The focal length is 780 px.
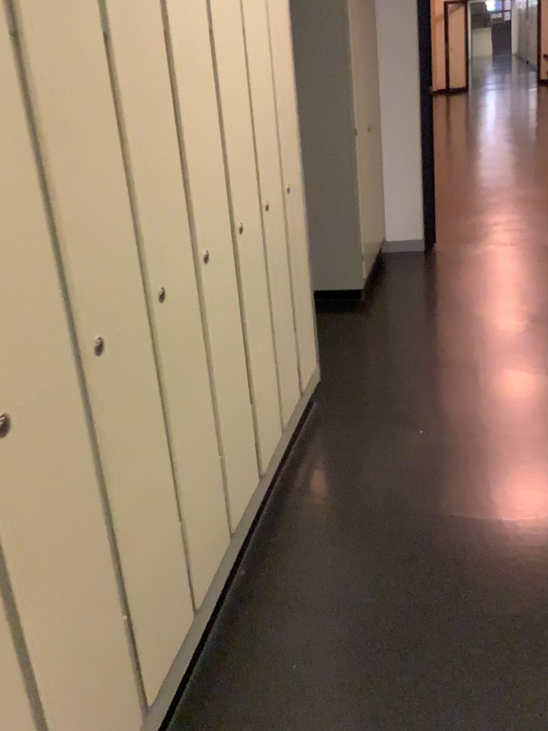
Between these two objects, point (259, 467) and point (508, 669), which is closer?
point (508, 669)

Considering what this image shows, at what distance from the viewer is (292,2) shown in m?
3.91

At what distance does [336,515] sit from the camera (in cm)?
258

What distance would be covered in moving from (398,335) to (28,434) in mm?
3043

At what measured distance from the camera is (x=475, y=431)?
9.91 ft

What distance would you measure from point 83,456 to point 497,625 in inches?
48.4

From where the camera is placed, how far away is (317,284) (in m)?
4.68

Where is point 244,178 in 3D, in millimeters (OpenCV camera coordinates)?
(-88, -557, 2305)

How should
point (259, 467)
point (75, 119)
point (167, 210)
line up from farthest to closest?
point (259, 467) > point (167, 210) > point (75, 119)

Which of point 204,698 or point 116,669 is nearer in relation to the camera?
point 116,669

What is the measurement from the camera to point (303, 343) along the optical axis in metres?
3.08

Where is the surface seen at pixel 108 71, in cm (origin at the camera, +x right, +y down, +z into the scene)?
(-31, -55, 144)

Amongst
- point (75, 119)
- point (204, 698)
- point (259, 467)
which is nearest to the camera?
point (75, 119)

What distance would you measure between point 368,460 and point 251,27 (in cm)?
154

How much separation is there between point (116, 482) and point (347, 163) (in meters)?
3.42

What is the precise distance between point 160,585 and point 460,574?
3.08ft

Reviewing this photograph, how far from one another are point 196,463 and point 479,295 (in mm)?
3015

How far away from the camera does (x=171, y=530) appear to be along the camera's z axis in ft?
5.80

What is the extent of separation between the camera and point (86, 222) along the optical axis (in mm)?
1370

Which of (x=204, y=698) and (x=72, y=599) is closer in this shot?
(x=72, y=599)

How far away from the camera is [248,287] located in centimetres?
236

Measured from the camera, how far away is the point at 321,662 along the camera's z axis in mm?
1977

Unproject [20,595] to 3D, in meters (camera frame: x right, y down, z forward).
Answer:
(-0.38, 0.34, 1.17)
